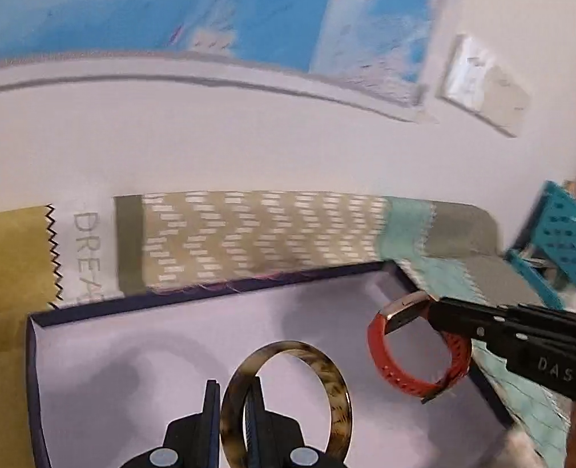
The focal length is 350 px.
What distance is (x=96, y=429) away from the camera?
140mm

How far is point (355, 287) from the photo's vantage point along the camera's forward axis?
30.3 cm

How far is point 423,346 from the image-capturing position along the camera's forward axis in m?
0.281

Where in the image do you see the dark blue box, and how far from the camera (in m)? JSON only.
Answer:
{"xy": [170, 360], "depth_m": 0.191}

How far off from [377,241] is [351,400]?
240 millimetres

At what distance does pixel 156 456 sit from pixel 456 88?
452 millimetres

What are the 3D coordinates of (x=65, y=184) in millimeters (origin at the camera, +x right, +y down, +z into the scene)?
(-163, -45, 224)

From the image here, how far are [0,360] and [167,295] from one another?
0.392 ft

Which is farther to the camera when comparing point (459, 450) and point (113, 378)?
point (459, 450)

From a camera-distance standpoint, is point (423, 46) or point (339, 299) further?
point (423, 46)

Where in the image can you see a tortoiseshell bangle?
[333,395]

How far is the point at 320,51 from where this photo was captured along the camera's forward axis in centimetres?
27.1

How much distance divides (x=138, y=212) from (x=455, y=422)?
0.297m

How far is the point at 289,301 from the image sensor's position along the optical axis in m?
0.259

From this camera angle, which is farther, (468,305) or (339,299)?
(339,299)

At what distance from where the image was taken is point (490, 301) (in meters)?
0.386

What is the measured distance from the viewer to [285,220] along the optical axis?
33.0 centimetres

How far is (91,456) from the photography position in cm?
12.7

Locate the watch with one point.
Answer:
(394, 367)

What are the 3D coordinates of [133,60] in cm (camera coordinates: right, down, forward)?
(-9.8, -12.5, 20.4)
